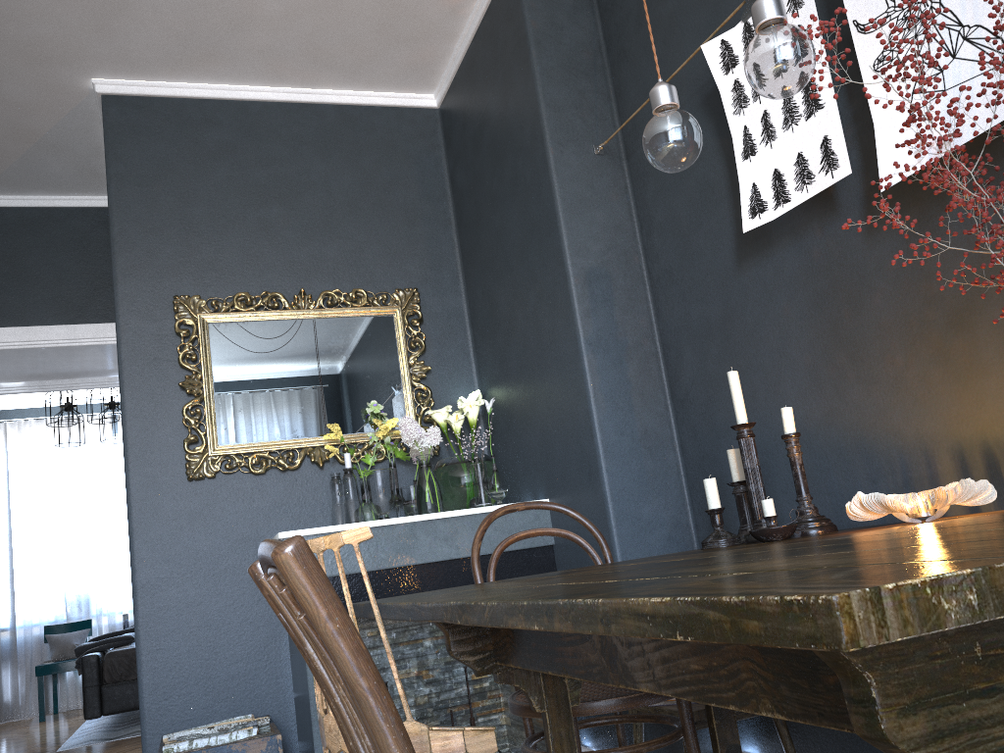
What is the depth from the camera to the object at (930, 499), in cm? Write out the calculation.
Opposite edges: (846, 512), (996, 494)
Actual size across the view ≈ 27.9 cm
Size in pixels = √((996 − 846)² + (512 − 494)²) = 151 px
Focal length ≈ 870 px
Distance = focal length × actual size ÷ size in pixels = 870 × 27.9 ÷ 151 = 160.7 cm
